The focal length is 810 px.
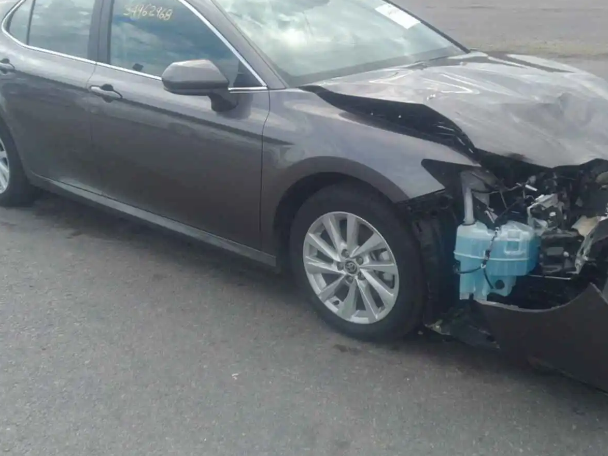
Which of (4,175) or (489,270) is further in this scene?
(4,175)

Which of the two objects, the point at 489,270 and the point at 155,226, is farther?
the point at 155,226

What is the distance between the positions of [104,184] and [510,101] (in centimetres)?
251

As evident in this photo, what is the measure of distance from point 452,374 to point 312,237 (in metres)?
0.92

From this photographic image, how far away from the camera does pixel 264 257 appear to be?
417cm

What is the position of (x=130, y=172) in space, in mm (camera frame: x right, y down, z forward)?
(-992, -321, 4691)

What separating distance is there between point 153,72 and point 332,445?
7.80 ft

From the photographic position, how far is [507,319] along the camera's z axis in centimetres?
314

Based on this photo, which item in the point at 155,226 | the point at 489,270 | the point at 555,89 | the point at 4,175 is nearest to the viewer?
the point at 489,270

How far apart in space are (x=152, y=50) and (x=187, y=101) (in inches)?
19.4

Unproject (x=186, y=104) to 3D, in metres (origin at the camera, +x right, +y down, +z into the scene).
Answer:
(-0.61, -0.65, 4.27)

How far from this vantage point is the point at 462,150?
344 centimetres

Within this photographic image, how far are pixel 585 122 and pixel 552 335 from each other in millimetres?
1174

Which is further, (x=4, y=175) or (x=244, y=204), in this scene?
(x=4, y=175)

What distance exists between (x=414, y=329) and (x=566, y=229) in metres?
0.84

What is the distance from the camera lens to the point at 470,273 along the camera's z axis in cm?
335

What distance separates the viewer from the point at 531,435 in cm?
315

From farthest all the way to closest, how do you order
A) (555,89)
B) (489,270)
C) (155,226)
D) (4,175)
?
(4,175), (155,226), (555,89), (489,270)

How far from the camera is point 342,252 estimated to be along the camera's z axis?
12.5ft

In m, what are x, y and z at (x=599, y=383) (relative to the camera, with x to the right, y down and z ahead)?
(1.11, 0.59, 3.03)

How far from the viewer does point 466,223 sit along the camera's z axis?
3.34 m

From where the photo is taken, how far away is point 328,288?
12.9ft

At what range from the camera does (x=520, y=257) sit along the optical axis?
3.23 m
